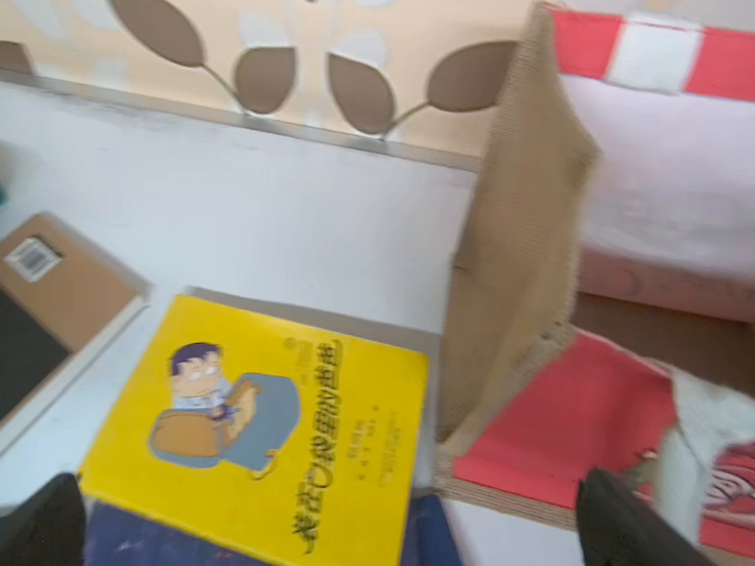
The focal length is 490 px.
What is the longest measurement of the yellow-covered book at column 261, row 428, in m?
~0.213m
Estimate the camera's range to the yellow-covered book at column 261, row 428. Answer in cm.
~34.2cm
